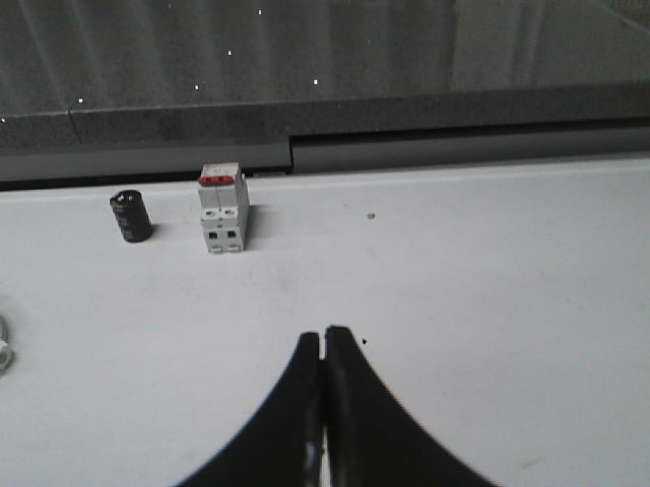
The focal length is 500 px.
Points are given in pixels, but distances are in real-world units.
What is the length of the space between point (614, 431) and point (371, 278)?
8.32 inches

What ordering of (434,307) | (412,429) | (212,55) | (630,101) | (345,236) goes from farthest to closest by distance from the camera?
(212,55) → (630,101) → (345,236) → (434,307) → (412,429)

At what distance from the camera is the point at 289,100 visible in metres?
0.532

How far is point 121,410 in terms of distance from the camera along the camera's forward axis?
14.04 inches

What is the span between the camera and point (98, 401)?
36.4 cm

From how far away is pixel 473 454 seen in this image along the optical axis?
31.9 centimetres

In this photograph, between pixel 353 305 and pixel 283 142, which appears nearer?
pixel 353 305

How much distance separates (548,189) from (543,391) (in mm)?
273

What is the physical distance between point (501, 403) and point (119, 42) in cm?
67.6

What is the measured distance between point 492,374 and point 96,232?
40.8cm

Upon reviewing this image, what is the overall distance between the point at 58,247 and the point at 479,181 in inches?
18.03

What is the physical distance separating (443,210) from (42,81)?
496mm

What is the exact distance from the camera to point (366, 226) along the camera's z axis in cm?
51.6

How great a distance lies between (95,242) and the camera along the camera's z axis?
0.515m

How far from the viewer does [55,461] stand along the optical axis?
328 millimetres

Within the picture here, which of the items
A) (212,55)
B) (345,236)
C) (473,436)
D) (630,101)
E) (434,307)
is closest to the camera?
(473,436)

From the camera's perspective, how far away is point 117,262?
1.600 feet

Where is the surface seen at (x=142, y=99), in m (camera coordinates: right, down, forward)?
(-0.195, -0.143, 0.547)

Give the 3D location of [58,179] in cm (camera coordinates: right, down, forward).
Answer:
(-30.9, -6.2, 59.3)

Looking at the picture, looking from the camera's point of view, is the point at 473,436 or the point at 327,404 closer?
the point at 327,404

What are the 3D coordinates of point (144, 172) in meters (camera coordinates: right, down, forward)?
(-0.208, -0.069, 0.591)

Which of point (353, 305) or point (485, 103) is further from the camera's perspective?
point (485, 103)

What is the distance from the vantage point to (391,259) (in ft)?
1.553
